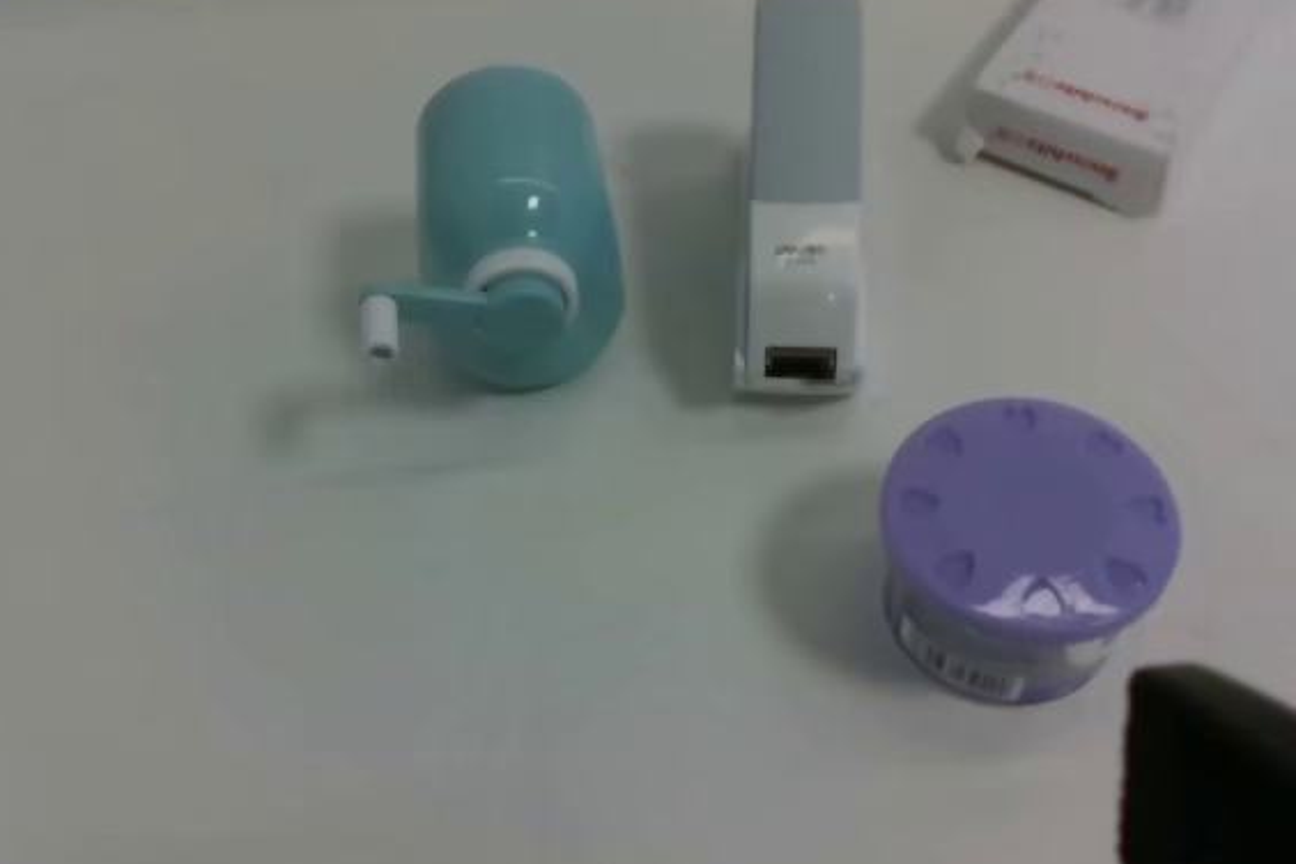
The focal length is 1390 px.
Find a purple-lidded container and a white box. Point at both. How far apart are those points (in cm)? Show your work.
Purple-lidded container: at (1032, 545), depth ≈ 36.9 cm
White box: at (1101, 63), depth ≈ 52.4 cm
Difference across the image ≈ 18.3 cm
Depth difference = 52.4 - 36.9 = 15.5 cm
Total distance = √(difference across the image² + depth difference²) = √(18.3² + 15.5²) = 24.0 cm
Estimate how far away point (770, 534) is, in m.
0.443
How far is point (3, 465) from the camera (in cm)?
48.0
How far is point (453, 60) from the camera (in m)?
0.598
